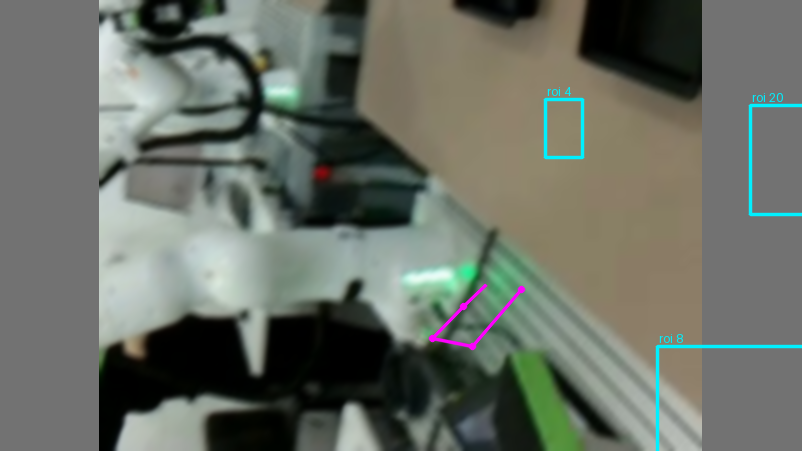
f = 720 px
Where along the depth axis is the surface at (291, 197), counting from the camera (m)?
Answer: about 2.21 m
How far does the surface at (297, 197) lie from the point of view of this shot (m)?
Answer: about 2.19 m
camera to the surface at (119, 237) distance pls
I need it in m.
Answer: about 3.28 m
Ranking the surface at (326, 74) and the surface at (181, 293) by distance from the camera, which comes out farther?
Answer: the surface at (326, 74)
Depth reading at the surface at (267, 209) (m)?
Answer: about 2.22 m
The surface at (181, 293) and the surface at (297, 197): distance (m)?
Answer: about 1.23 m
